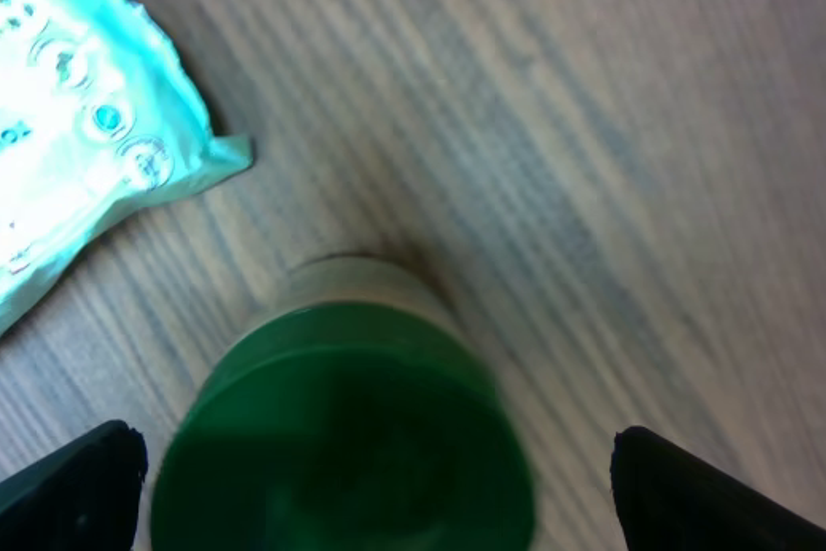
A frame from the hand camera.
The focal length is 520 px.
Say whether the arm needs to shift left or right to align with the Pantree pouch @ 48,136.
left
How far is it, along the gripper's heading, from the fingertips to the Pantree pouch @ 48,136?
approximately 0.057 meters
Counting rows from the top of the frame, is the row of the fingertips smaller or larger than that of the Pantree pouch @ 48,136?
larger
